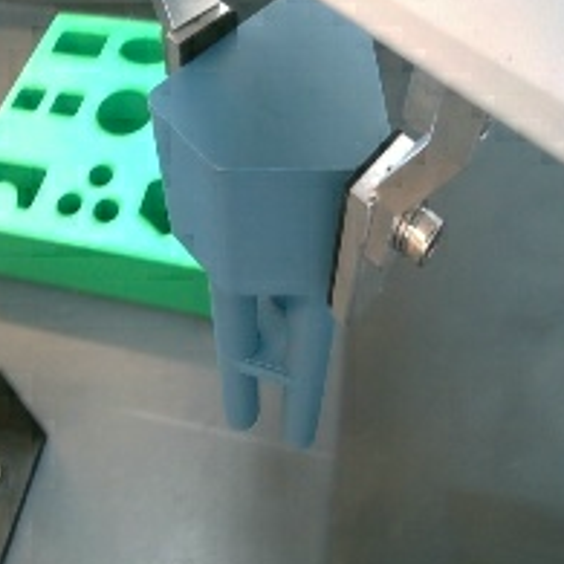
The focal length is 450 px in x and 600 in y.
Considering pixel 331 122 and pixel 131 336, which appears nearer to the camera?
pixel 331 122

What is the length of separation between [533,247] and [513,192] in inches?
1.50

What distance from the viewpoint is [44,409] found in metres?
0.325

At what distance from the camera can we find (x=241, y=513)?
0.976 ft

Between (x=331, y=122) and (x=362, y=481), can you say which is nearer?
(x=331, y=122)

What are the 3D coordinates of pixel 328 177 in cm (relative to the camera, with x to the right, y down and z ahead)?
(1.2, -2.1, 12.3)

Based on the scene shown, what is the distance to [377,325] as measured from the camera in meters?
0.334

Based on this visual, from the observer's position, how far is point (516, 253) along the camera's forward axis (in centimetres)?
27.1

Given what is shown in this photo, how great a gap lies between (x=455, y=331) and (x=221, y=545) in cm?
18.0

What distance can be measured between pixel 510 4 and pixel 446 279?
0.252 metres

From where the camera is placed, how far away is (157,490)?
0.302 meters

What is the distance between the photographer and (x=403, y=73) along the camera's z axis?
457mm

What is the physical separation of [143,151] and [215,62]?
0.252 meters

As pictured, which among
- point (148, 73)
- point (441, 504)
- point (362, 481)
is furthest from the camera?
point (148, 73)

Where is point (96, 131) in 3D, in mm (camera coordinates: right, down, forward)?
(-164, -100, 393)

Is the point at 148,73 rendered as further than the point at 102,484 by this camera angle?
Yes

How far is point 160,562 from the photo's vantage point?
28.1cm

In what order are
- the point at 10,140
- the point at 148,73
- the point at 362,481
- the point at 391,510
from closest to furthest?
the point at 391,510, the point at 362,481, the point at 10,140, the point at 148,73

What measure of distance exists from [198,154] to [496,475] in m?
0.190

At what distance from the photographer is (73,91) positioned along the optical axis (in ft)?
1.374

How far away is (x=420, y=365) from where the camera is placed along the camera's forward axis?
0.947 feet

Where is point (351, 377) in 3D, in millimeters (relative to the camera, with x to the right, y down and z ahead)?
(50, 53, 332)

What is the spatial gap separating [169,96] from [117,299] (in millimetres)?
259
